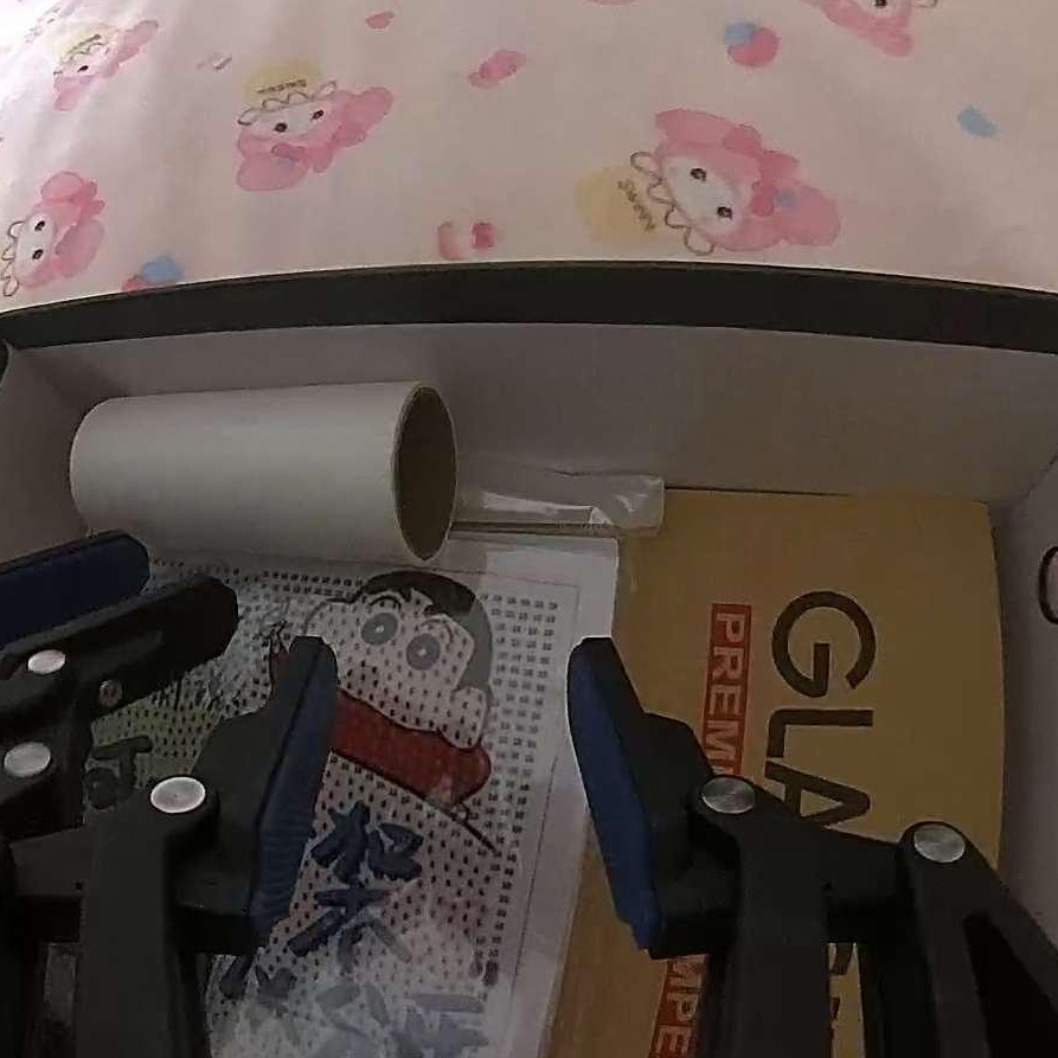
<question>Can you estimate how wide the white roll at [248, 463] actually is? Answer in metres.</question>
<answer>about 0.041 m</answer>
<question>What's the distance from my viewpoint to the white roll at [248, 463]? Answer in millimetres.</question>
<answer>about 166 mm</answer>
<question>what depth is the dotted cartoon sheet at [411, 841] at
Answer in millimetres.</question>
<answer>about 150 mm</answer>
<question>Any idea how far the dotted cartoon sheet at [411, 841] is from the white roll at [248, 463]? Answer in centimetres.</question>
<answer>about 9.5 cm</answer>
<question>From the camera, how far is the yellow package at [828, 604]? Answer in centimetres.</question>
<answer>about 16.9 cm</answer>
